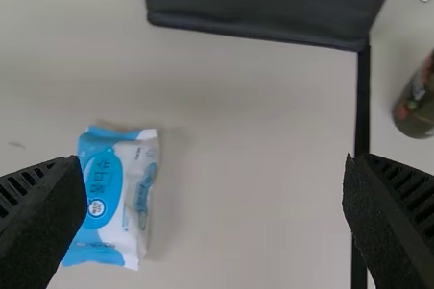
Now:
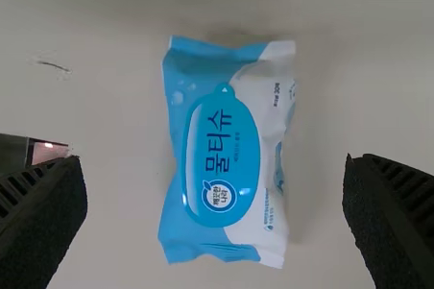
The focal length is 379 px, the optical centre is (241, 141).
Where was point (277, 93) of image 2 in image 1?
[138, 152]
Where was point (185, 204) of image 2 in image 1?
hidden
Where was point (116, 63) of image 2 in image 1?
[55, 144]
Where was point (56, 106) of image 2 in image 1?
[11, 168]
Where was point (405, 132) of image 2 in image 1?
[229, 187]
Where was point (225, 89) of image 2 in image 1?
[109, 150]
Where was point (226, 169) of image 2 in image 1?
[102, 191]
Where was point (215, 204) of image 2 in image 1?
[93, 213]
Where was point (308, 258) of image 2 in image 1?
[162, 271]
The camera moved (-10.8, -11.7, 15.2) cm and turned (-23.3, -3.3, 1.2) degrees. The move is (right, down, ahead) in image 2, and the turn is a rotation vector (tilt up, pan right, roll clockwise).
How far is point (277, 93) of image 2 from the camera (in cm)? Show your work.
Same point in image 1: (138, 152)
Lens distortion: small
With the camera's turn undone = (138, 152) rotated by (23.3, 3.3, -1.2) degrees = (153, -6)
Shift in x = 153 - 277 = -124 px
Pixels from centre = 153 - 241 = -88 px
Depth = (focal length × move right - pixels from centre × move ahead) / shift = (379 × (-10.8) - (-88) × 15.2) / (-124) = (-4093.2 - (-1337.6)) / (-124) = -2755.6 / (-124) = 22.2 cm
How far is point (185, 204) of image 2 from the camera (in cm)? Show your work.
Same point in image 1: hidden, so can't triangulate
Depth by eye ≈ 22.3 cm
